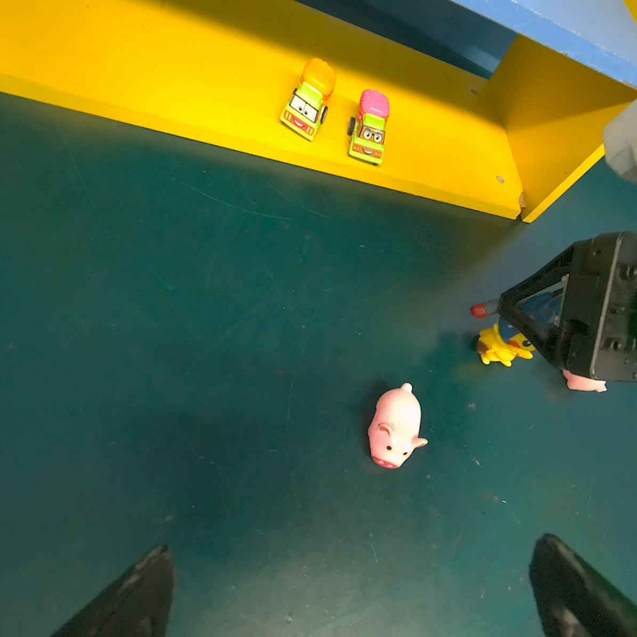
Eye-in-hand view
camera depth of the pink pig at (395, 425) (m) ... 0.215
camera depth of the figurine at (302, 115) (m) ... 0.273
sideways and up-down fingertip shift to the figurine at (302, 115) (m; use signs: + is right and up) ... (-0.032, 0.116)
the pink pig at (395, 425) offset left or right of the gripper (m; positive means right) ... 0.029
